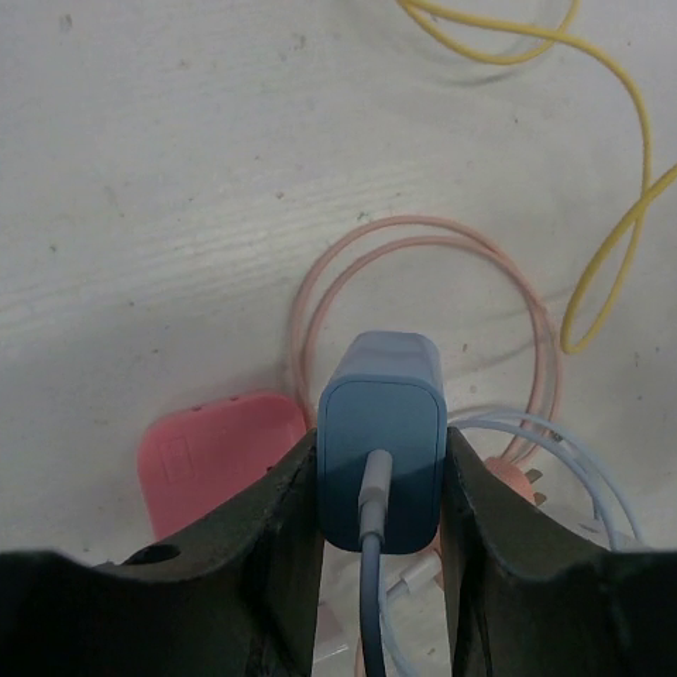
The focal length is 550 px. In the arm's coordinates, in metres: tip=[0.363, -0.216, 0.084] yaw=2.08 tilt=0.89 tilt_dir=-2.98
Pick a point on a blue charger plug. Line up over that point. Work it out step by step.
Blue charger plug: at (382, 430)
Where the gripper would land: (386, 433)
Offset right in the image: about -0.012 m
Offset up in the image: about 0.007 m
Image right, in the arm's axes = (cos(yaw), sin(yaw)) = (cos(2.08), sin(2.08)) = (-0.487, 0.873)
Image up, in the arm's axes = (-sin(yaw), cos(yaw)) = (-0.873, -0.487)
Move = offset right * image right + offset up * image up = -0.012 * (-0.487, 0.873) + 0.007 * (-0.873, -0.487) = (0.000, -0.014) m
Target = tip + move = (0.363, -0.216) + (0.000, -0.014) = (0.363, -0.230) m
Length of the move = sqrt(0.000^2 + (-0.014)^2) = 0.014 m
Already lined up (within 0.02 m)? 0.014 < 0.02, so yes
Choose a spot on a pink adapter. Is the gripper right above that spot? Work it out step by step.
Pink adapter: at (217, 457)
Where the gripper would land: (386, 433)
Offset right in the image: about -0.040 m
Offset up in the image: about -0.016 m
Image right, in the arm's axes = (cos(yaw), sin(yaw)) = (cos(2.08), sin(2.08)) = (-0.487, 0.873)
Image up, in the arm's axes = (-sin(yaw), cos(yaw)) = (-0.873, -0.487)
Move = offset right * image right + offset up * image up = -0.040 * (-0.487, 0.873) + (-0.016) * (-0.873, -0.487) = (0.033, -0.027) m
Target = tip + move = (0.363, -0.216) + (0.033, -0.027) = (0.396, -0.243) m
Length of the move = sqrt(0.033^2 + (-0.027)^2) = 0.043 m
Lined up (within 0.02 m)? 0.043 >= 0.02, so no
